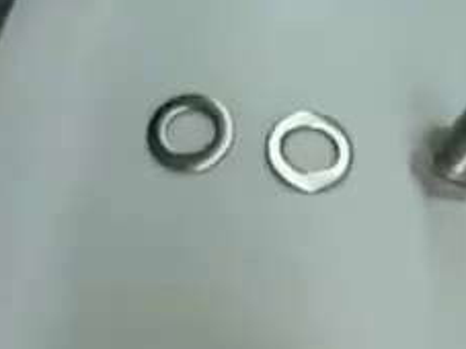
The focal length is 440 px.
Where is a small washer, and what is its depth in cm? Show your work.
Location: (317, 181)
Opposite edges: (280, 122), (340, 182)
Size in the image = √((340 - 280)² + (182 - 122)²) = 85 px
Real size ≈ 3.5 cm
Depth = focal length · real size / size in the image = 440 · 3.5 / 85 = 18.1 cm
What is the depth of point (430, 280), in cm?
15.8
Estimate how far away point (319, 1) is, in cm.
20.2
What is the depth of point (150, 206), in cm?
16.4
